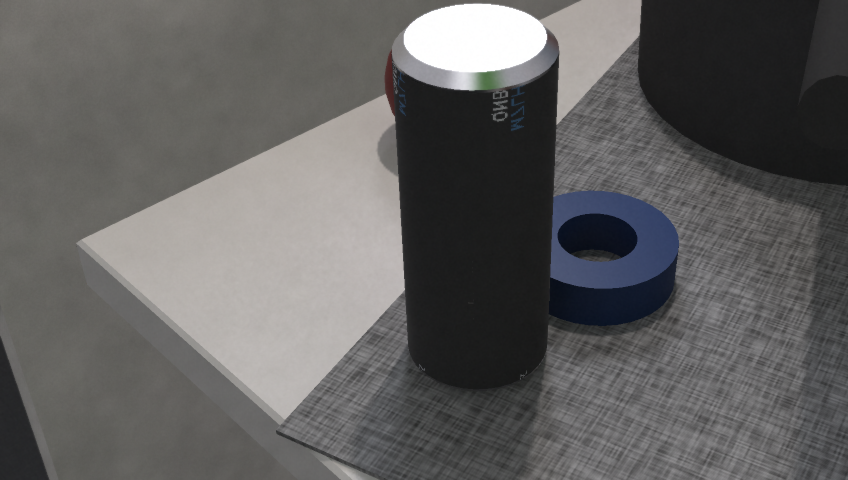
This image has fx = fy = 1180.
Answer this for the image: the can at x=476, y=191 closer to the camera than point x=237, y=152?
yes

In terms of distance from the camera, does point x=626, y=26 exceed point x=522, y=180?
yes

How far away does point x=634, y=314 sit from the point where this was shot?
46.0 cm

How far away from the viewer does point x=441, y=305 sit?
40.9 cm

